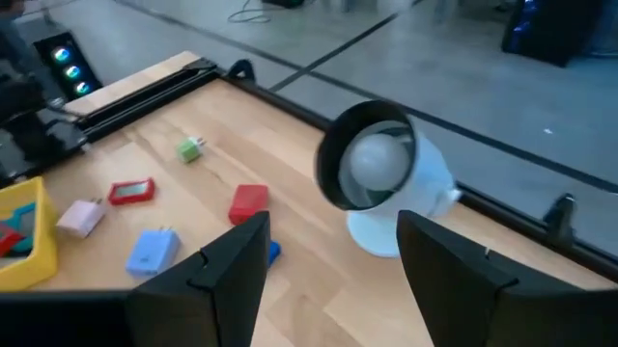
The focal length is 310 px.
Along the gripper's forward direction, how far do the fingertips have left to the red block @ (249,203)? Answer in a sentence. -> Along the tool axis, the red block @ (249,203) sits beyond the tool tip by 29.4 centimeters.
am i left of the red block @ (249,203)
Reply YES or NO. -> NO
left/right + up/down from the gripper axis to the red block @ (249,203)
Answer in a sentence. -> The in-plane displacement from the gripper axis to the red block @ (249,203) amounts to 9.1 centimeters to the left and 13.9 centimeters down.
